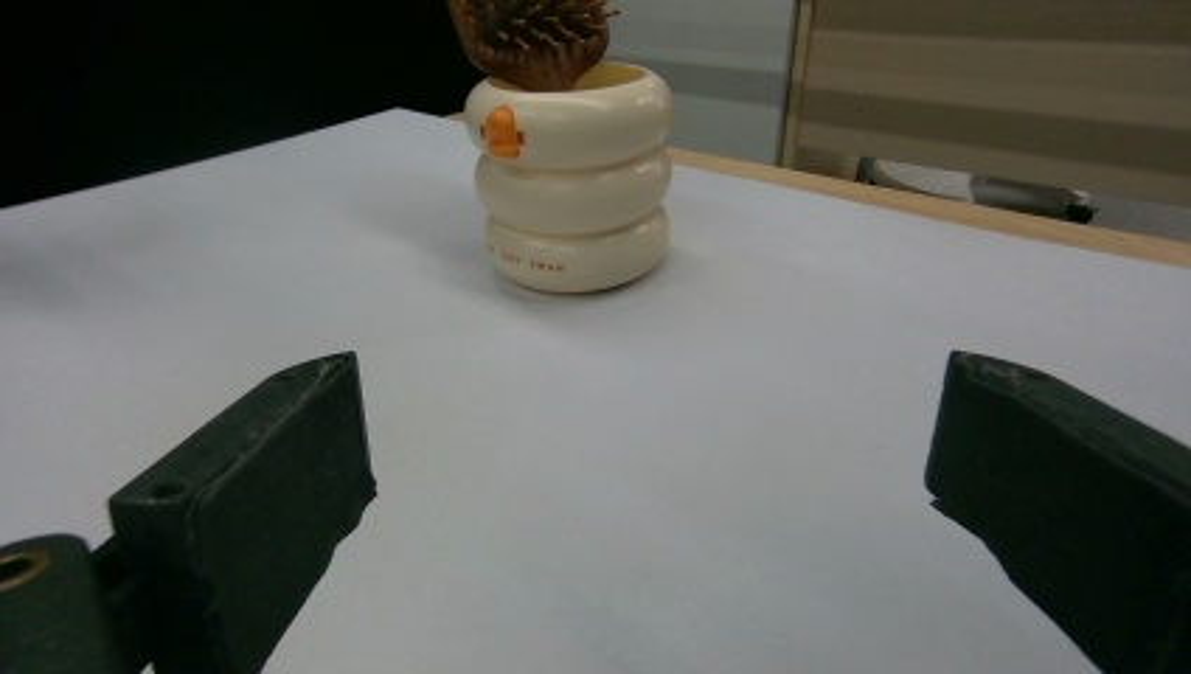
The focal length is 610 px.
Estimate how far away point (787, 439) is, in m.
0.224
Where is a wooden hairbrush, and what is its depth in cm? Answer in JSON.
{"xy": [535, 40], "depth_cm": 29.6}
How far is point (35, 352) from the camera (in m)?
0.288
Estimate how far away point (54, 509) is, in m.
0.207
